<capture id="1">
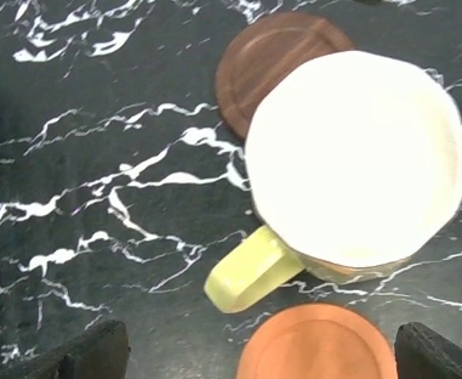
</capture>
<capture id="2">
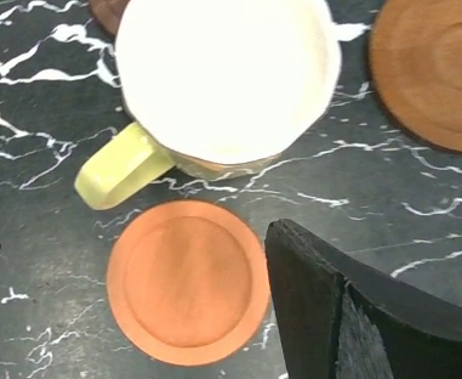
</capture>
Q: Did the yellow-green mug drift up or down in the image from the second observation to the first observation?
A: down
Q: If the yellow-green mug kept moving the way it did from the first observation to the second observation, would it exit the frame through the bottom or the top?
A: the top
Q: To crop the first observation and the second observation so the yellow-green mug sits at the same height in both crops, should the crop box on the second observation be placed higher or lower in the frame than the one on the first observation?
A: higher
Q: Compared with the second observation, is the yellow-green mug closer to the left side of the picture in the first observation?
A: no
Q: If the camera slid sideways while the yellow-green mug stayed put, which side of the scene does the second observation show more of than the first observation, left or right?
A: right
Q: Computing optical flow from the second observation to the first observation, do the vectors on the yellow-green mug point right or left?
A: right
